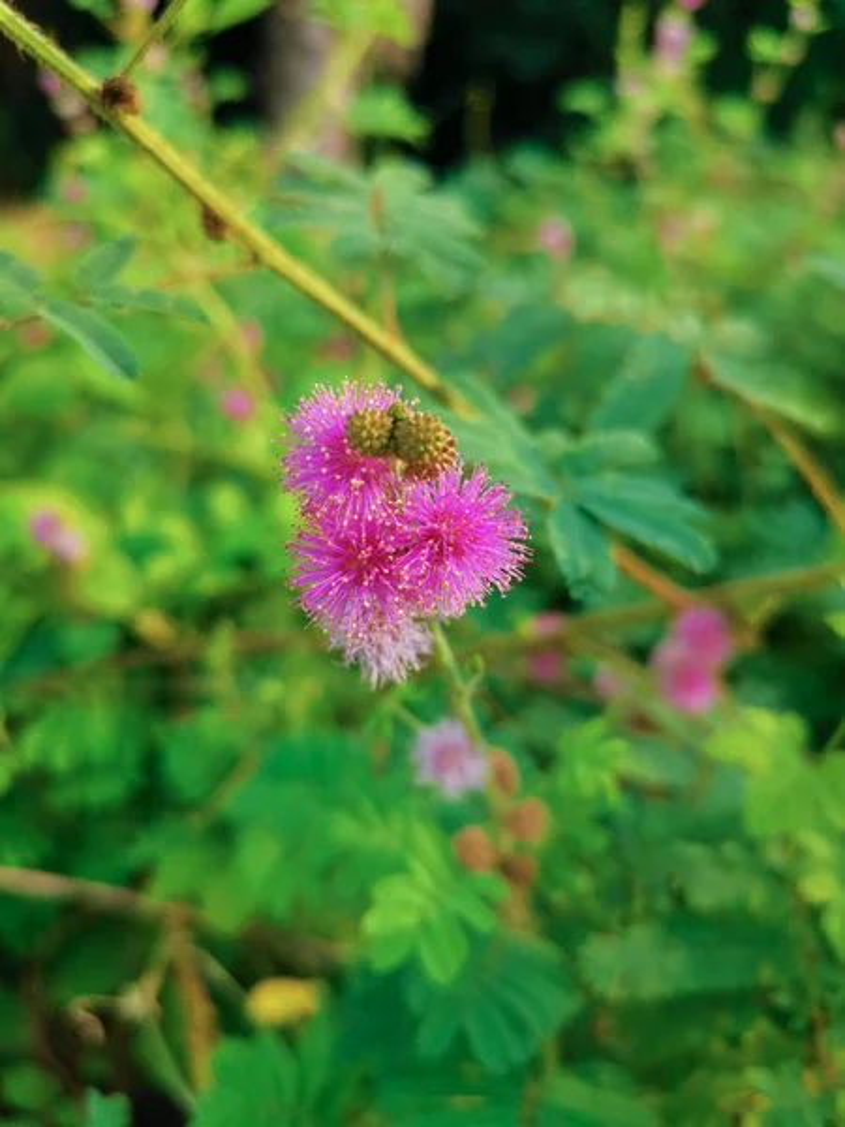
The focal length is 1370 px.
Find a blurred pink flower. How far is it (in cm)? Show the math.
Location: (449, 759)
Endpoints: (425, 729), (474, 789)
Span in the image = √((474 - 425)² + (789 - 729)²) = 77 px
Physical span ≈ 1.1 cm
Depth = focal length × physical span / span in the image = 1370 × 1.1 / 77 = 19.6 cm
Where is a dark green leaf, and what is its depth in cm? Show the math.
Location: (645, 385)
Endpoints: (609, 429), (678, 344)
Span in the image = √((678 - 609)² + (429 - 344)²) = 109 px
Physical span ≈ 1.9 cm
Depth = focal length × physical span / span in the image = 1370 × 1.9 / 109 = 23.9 cm
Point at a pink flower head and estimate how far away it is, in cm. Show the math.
Location: (462, 540)
Endpoints: (453, 615), (476, 466)
Span in the image = √((476 - 453)² + (615 - 466)²) = 151 px
Physical span ≈ 1.7 cm
Depth = focal length × physical span / span in the image = 1370 × 1.7 / 151 = 15.4 cm
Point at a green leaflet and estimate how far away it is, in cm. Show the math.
Location: (92, 337)
Endpoints: (46, 301), (136, 372)
Span in the image = √((136 - 46)² + (372 - 301)²) = 115 px
Physical span ≈ 1.4 cm
Depth = focal length × physical span / span in the image = 1370 × 1.4 / 115 = 16.7 cm
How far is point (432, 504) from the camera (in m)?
0.152
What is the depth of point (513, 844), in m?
0.213
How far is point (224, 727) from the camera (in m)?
0.265
